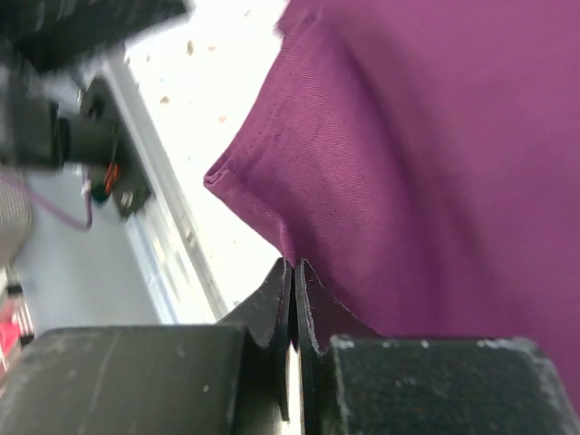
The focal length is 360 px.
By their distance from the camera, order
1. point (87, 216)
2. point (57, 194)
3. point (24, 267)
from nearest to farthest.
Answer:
1. point (87, 216)
2. point (57, 194)
3. point (24, 267)

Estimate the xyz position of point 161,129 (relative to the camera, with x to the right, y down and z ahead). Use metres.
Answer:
(-0.158, -0.110, 0.415)

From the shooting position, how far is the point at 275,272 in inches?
4.87

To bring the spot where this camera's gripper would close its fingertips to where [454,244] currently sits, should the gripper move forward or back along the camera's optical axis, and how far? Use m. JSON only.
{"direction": "forward", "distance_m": 0.045}

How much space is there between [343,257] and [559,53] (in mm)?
144

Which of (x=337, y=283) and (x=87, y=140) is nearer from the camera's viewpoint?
(x=337, y=283)

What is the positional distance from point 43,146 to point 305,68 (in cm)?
33.9

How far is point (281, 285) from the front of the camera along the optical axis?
110mm

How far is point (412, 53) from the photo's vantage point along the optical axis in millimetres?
201

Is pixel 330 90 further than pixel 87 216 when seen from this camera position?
No

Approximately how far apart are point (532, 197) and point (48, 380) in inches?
8.01

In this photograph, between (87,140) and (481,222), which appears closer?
(481,222)

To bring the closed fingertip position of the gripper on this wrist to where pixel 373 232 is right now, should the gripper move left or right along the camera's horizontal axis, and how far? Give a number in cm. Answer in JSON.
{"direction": "right", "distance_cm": 3.5}

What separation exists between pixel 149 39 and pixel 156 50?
0.88 inches

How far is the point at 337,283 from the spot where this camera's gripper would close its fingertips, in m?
0.021

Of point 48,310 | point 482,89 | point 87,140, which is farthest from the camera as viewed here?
point 48,310

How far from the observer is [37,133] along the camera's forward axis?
1.201ft

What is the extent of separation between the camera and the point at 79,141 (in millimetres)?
414

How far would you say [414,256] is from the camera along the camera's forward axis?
178 millimetres

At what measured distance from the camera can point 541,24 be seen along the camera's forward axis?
0.172 meters

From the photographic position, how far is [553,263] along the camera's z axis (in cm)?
17.3

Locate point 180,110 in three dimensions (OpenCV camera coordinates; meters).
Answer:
(-0.128, -0.125, 0.391)

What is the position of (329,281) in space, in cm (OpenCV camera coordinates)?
(1.4, 2.5, 15.5)

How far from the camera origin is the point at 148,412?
0.029 meters

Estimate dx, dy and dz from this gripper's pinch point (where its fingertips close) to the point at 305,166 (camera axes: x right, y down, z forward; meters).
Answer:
(0.005, -0.043, 0.011)

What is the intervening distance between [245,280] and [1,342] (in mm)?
806

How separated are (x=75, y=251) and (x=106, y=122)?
0.801ft
